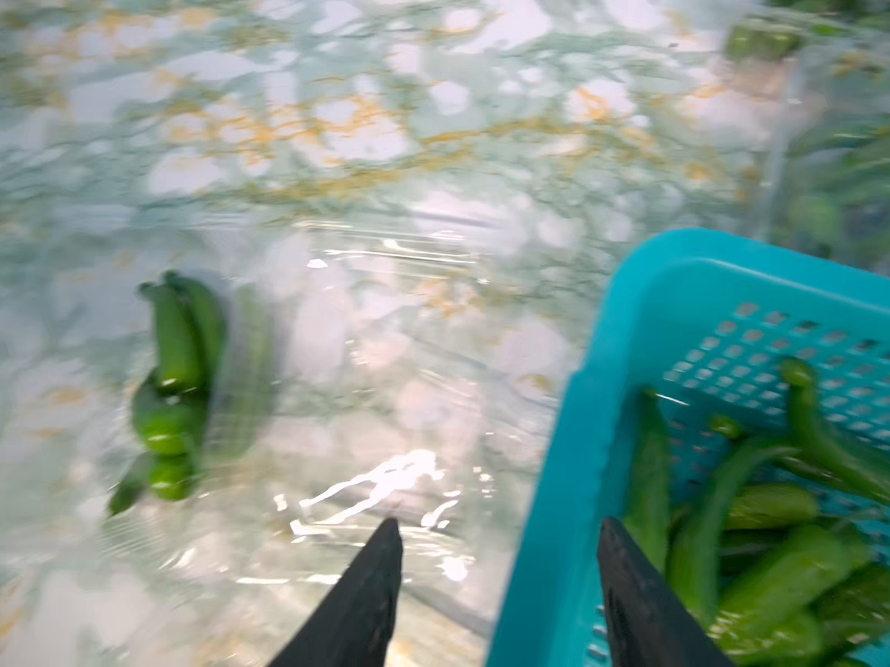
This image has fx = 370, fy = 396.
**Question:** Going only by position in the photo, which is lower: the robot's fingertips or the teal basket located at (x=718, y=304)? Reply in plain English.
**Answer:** The robot's fingertips are lower in the photo.

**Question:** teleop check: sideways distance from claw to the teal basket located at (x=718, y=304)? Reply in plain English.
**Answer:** In the left-right direction, the teal basket located at (x=718, y=304) is displaced from the claw by 0.089 metres right.

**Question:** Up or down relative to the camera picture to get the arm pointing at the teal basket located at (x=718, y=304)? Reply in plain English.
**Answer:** The gripper, to aim squarely at the teal basket located at (x=718, y=304), must move in the image up.

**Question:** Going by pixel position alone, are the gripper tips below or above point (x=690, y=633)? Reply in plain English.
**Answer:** The gripper tips appear above point (x=690, y=633) in the shot.

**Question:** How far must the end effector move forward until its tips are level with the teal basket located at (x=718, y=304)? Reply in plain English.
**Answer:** The approach depth from the fingertips to the teal basket located at (x=718, y=304) is about 0.073 metres.

